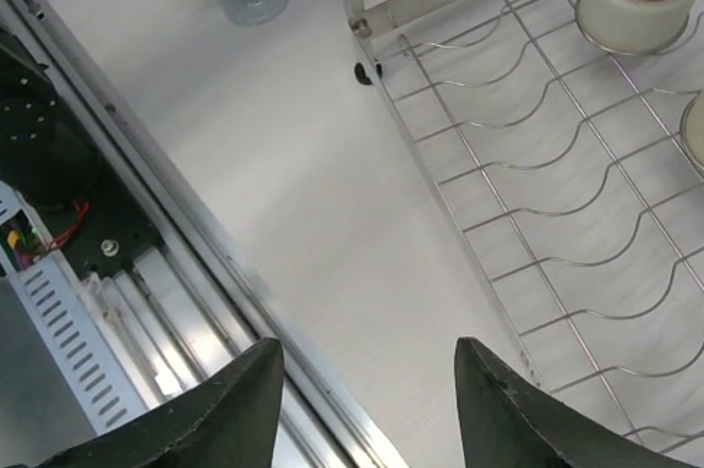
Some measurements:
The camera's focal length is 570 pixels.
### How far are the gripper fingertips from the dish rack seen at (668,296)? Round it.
31 cm

